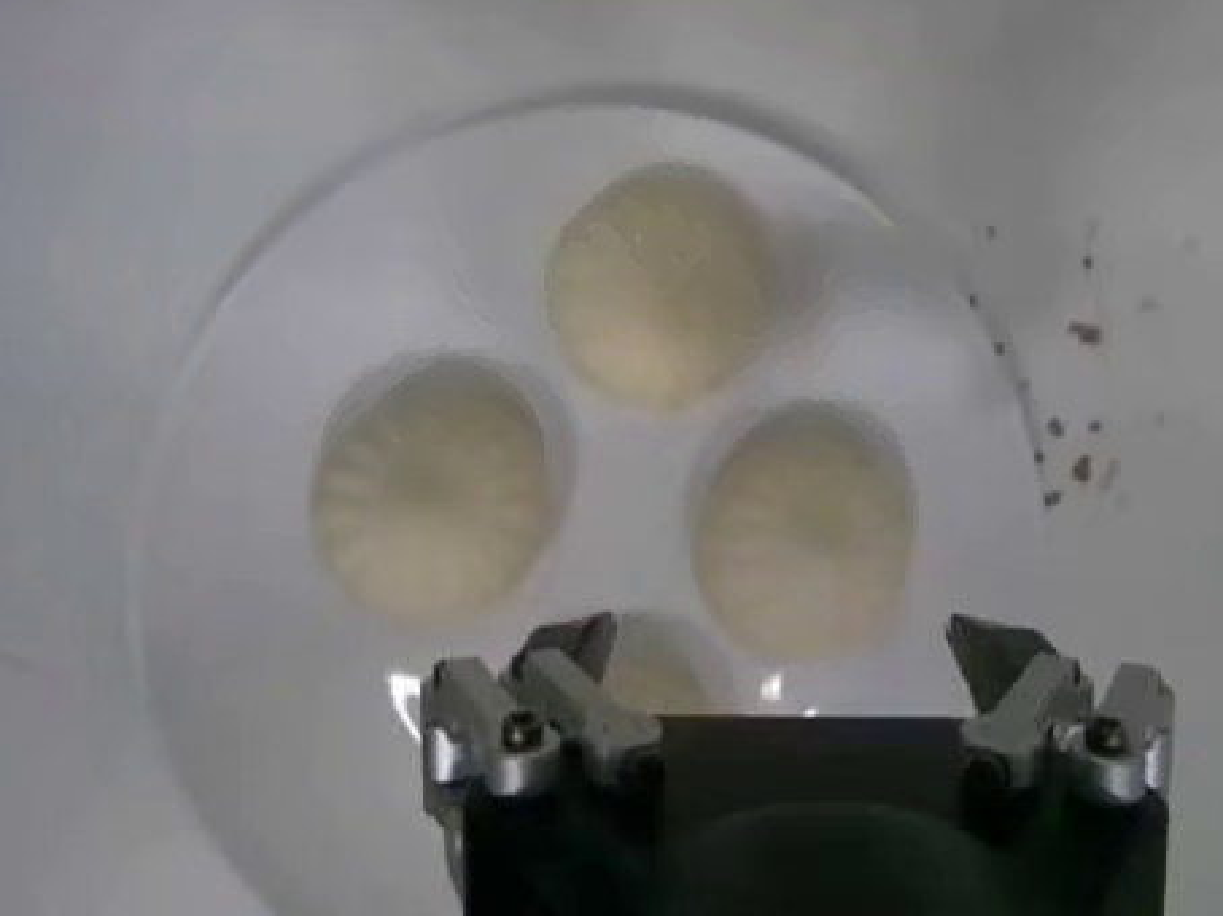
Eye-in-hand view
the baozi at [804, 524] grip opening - 84 millimeters
